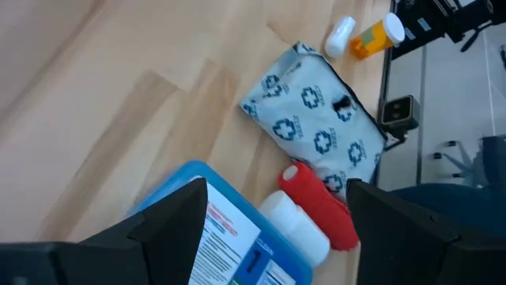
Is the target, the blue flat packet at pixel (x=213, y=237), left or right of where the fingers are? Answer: My answer: left.
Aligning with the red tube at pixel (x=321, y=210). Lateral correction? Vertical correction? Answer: Shift 5.9 cm to the right and 10.2 cm down.
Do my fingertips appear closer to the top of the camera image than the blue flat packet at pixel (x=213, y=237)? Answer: Yes.
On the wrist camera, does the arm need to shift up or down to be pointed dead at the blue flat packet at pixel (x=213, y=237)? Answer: The answer is down.
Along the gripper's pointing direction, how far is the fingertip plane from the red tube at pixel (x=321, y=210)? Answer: Approx. 13.6 cm.
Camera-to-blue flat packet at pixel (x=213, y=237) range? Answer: It's 19.7 cm away.
